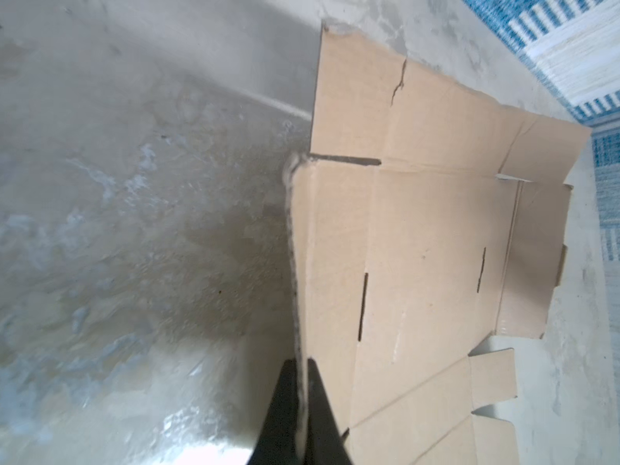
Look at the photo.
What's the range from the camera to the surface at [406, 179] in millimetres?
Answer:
~157 millimeters
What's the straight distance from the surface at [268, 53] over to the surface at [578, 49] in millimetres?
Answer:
~558 millimeters
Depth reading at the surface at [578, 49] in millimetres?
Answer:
~430 millimeters
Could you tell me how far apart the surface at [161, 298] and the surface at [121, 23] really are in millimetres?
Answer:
~123 millimeters
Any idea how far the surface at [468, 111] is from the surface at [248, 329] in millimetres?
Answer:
~181 millimeters
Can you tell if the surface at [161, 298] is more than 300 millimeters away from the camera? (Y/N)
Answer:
N
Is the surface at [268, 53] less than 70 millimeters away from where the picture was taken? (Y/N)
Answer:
N
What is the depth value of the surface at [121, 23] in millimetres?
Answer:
~116 millimeters
